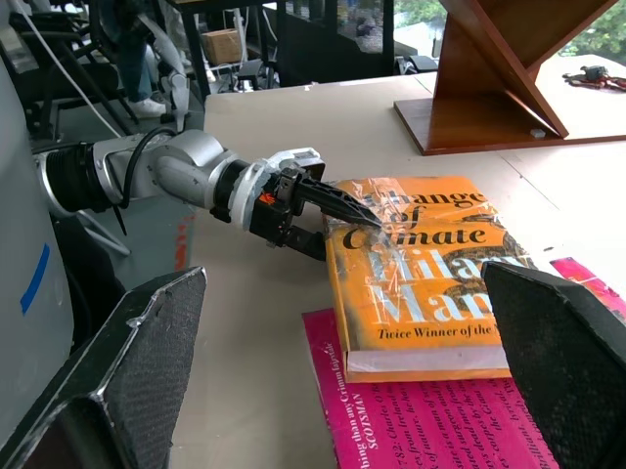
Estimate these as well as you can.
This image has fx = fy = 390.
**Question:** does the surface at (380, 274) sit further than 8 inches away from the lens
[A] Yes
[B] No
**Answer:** [A] Yes

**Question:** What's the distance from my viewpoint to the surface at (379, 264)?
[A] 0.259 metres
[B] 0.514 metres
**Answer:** [A] 0.259 metres

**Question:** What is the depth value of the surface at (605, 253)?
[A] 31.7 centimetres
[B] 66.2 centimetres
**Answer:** [A] 31.7 centimetres

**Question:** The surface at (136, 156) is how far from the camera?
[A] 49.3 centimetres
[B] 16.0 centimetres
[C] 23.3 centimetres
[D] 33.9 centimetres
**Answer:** [D] 33.9 centimetres

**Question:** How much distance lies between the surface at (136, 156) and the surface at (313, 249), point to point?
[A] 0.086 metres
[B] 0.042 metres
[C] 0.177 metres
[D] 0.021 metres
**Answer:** [C] 0.177 metres

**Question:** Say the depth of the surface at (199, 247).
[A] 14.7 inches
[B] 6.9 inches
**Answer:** [A] 14.7 inches

